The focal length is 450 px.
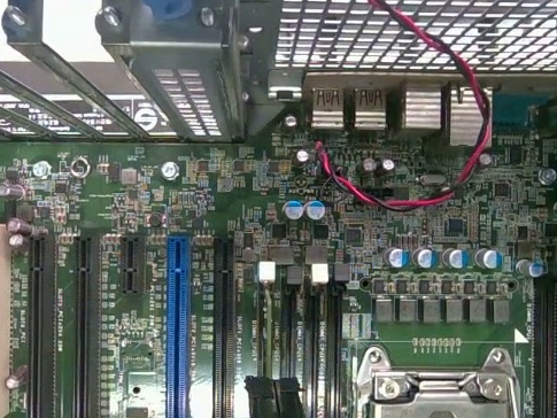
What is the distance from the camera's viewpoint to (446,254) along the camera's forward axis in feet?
0.671

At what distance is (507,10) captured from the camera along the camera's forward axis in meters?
0.126

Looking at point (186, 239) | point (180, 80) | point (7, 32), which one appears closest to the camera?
point (7, 32)

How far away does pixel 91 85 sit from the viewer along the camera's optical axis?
4.99 inches

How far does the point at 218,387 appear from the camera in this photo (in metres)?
0.199

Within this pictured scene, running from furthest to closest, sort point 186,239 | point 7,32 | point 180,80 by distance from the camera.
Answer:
point 186,239, point 180,80, point 7,32

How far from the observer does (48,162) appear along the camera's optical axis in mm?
200

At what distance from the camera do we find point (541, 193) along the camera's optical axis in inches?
8.36

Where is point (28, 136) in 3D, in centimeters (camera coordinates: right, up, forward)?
(-11.1, 3.2, 19.4)

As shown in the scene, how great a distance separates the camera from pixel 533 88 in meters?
0.190

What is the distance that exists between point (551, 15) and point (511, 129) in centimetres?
9.0

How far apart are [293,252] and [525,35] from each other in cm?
11.7

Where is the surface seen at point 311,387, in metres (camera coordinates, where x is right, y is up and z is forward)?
(0.015, -0.080, 0.201)

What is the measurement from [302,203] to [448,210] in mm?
66

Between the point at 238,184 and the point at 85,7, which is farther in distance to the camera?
the point at 238,184

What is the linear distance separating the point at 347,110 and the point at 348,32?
0.204 ft

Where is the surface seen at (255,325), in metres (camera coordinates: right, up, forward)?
(-0.010, -0.053, 0.202)

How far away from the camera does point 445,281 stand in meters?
0.207

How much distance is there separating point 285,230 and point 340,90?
0.064m

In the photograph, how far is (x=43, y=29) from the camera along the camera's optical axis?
0.097 meters

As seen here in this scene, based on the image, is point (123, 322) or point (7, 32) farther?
point (123, 322)

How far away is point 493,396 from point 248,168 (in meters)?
0.149

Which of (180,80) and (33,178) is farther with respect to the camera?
(33,178)
